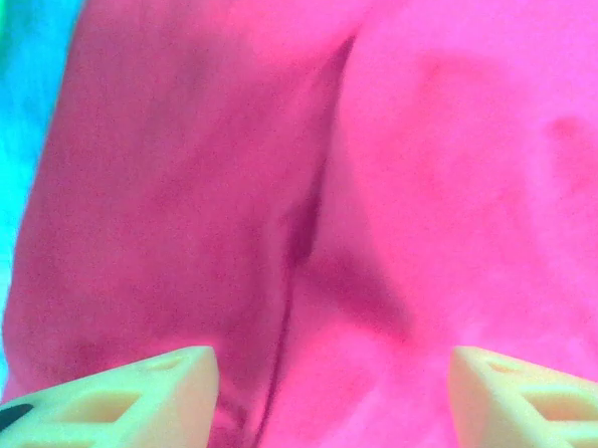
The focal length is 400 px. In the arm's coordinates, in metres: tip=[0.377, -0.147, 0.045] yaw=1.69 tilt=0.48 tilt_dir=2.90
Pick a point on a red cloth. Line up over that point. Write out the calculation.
Red cloth: pixel (378, 174)
Going straight down, the gripper lands at: (312, 328)
Offset right in the picture ~ 0.022 m
Offset up in the picture ~ 0.050 m
Picture right, in the arm's axes = (cos(yaw), sin(yaw)) = (cos(1.69), sin(1.69)) = (-0.119, 0.993)
Picture up, in the arm's axes = (-sin(yaw), cos(yaw)) = (-0.993, -0.119)
Move = offset right * picture right + offset up * picture up = 0.022 * (-0.119, 0.993) + 0.050 * (-0.993, -0.119) = (-0.052, 0.016) m
Goal = tip + move = (0.377, -0.147) + (-0.052, 0.016) = (0.325, -0.131) m
Length of the move = sqrt((-0.052)**2 + 0.016**2) = 0.054 m
Lined up before moving (within 0.02 m)? 0.054 >= 0.02, so no
